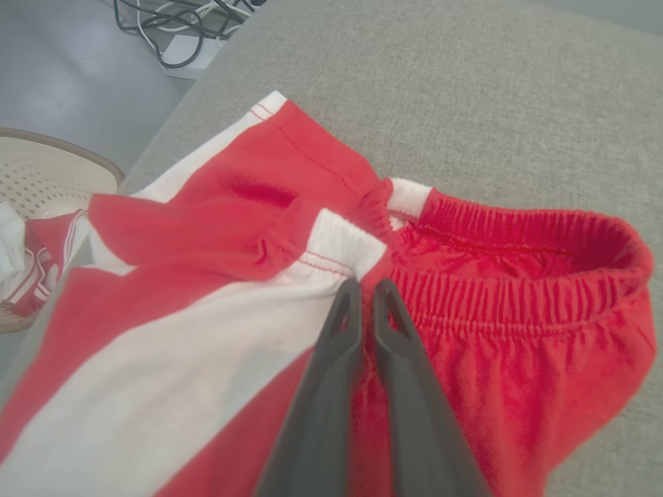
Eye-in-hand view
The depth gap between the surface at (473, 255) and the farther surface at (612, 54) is 47 mm.
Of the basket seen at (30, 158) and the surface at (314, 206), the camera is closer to the surface at (314, 206).
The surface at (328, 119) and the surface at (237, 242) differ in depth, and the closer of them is the surface at (237, 242).
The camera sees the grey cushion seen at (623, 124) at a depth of 150 mm.
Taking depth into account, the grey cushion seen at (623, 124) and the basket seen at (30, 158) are 630 mm apart.
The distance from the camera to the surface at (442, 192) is 142 mm.
